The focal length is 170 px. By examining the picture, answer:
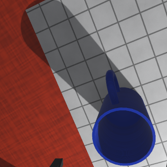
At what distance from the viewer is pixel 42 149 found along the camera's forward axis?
0.330 m

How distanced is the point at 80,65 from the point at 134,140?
0.458ft

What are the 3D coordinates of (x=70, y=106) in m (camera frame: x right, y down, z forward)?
(-0.022, 0.040, 0.300)

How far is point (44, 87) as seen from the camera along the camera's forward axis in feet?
1.000

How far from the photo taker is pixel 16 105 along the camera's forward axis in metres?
0.323

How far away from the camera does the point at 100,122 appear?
0.236 metres

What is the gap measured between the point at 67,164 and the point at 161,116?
19.0 centimetres

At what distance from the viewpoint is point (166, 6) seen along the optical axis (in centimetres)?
23.7

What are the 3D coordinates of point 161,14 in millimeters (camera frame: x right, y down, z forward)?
(113, -100, 241)

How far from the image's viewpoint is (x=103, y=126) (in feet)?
0.817

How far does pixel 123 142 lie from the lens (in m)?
0.236

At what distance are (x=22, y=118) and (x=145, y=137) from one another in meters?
0.219

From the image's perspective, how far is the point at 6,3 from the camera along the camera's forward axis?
29.0cm

